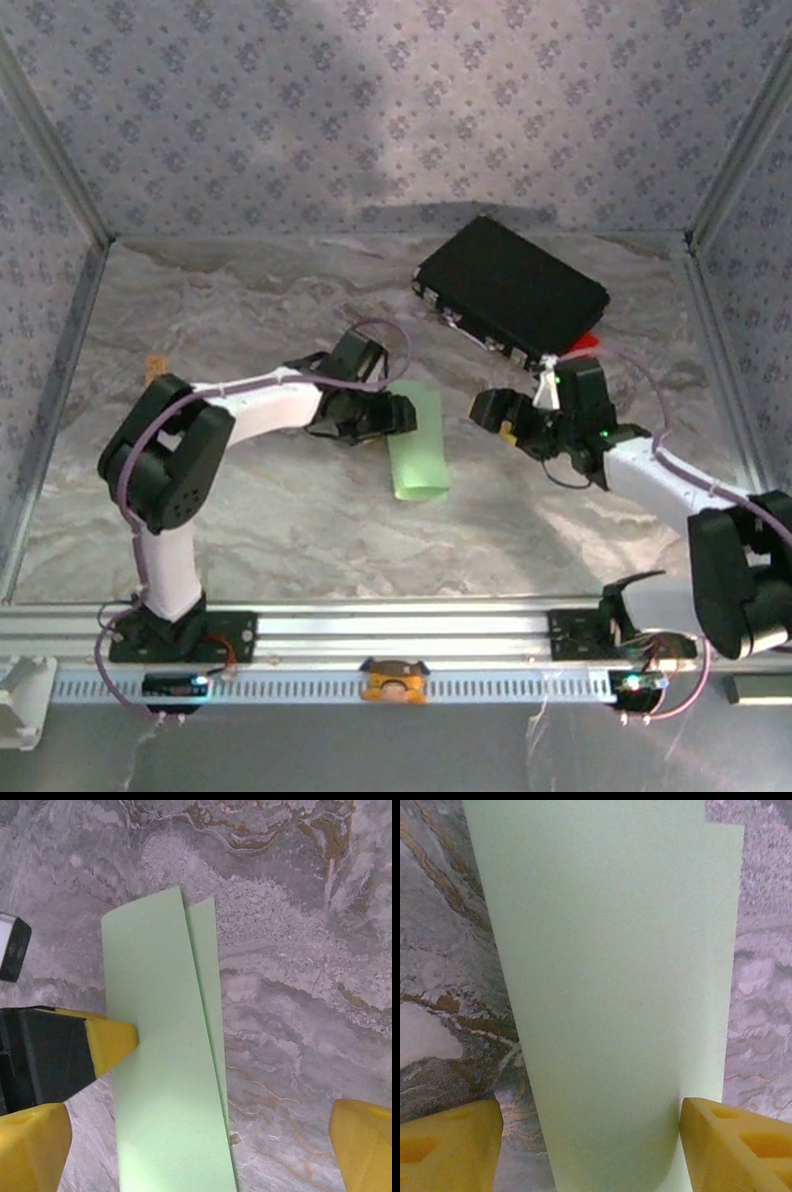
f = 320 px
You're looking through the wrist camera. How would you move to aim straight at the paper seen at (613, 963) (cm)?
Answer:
right by 0.6 cm / up by 4.5 cm
